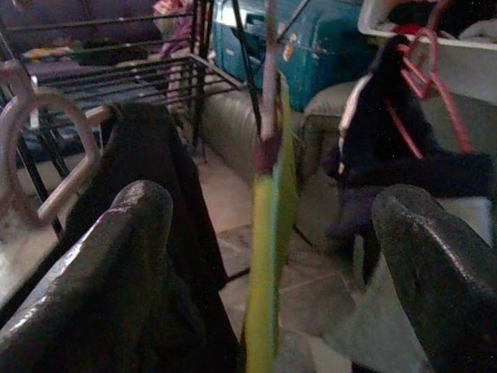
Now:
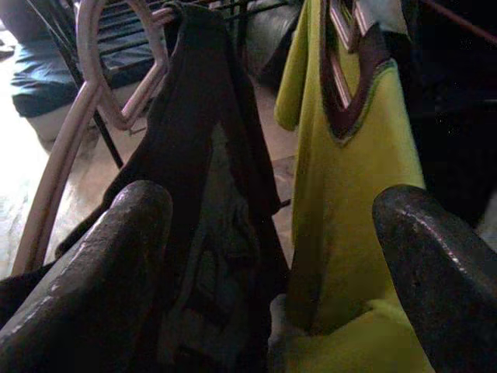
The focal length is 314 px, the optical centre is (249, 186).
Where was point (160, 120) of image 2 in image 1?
moved
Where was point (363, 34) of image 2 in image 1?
moved
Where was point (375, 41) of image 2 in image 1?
moved
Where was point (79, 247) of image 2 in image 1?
on the gripper
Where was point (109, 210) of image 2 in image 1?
on the gripper
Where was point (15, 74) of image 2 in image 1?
out of view
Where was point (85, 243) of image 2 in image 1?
on the gripper
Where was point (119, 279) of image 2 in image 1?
on the gripper
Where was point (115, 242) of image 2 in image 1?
on the gripper
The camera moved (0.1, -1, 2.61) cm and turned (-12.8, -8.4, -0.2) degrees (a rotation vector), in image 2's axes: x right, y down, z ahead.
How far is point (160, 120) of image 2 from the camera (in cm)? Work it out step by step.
In image 1: it moved, so can't triangulate
Estimated depth ≈ 17.7 cm
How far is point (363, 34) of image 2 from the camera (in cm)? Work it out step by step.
In image 1: it moved, so can't triangulate
Estimated depth ≈ 21.5 cm
